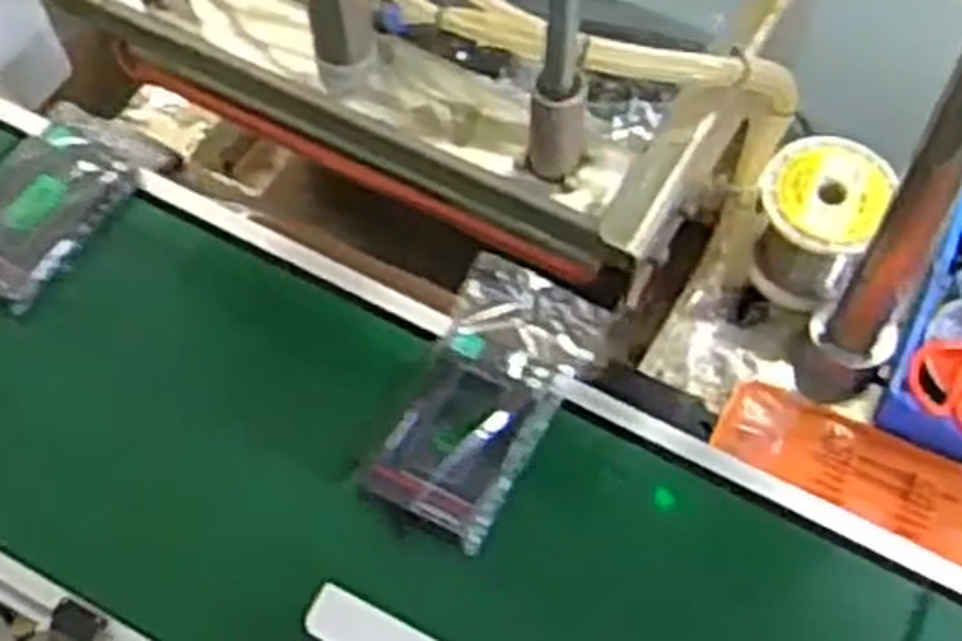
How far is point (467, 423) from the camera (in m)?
0.793
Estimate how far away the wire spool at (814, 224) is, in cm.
90.8
